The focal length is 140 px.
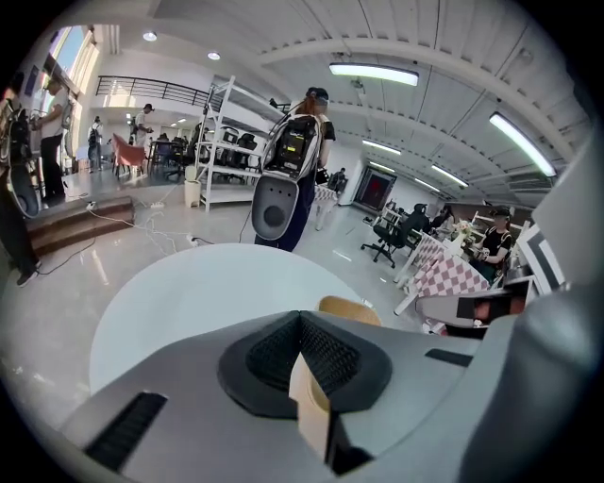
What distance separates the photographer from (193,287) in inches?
9.09

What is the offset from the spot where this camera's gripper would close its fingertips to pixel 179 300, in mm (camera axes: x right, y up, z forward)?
(-210, -45, 86)

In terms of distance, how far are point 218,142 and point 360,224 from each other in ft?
13.076

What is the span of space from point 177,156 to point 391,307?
393.9cm

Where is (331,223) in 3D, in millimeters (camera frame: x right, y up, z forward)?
(837, 497, 3239)

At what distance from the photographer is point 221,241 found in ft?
4.650

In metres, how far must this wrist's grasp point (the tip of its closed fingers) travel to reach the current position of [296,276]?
0.231

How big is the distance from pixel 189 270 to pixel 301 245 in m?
1.645

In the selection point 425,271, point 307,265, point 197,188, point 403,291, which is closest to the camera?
point 307,265

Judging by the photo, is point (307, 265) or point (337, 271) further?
point (337, 271)

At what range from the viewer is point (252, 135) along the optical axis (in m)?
2.452

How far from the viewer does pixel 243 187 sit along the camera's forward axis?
2.977 metres

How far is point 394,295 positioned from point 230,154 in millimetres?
3759

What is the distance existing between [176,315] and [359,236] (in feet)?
10.527

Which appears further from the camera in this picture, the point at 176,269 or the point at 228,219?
the point at 228,219

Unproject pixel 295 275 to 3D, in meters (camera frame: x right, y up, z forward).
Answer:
(0.000, -0.078, 0.341)

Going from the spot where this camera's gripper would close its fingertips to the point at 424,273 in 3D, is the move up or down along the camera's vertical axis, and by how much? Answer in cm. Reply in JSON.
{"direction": "down", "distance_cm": 18.1}

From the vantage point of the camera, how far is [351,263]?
182.3 centimetres

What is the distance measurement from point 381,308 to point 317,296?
1300 mm

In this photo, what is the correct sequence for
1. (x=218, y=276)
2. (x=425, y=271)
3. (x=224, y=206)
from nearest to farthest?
(x=218, y=276) → (x=425, y=271) → (x=224, y=206)

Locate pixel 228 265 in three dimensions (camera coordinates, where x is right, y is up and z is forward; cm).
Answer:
(-15.3, -4.9, 30.4)

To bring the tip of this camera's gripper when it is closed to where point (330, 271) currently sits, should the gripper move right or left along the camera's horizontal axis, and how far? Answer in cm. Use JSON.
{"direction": "right", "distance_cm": 38.0}

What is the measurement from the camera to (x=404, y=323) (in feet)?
3.528

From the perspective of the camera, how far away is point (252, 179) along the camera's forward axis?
3.620 meters

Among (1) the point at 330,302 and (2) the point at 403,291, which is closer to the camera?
(1) the point at 330,302

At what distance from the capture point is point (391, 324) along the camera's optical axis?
103.2cm

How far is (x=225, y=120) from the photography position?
1546mm
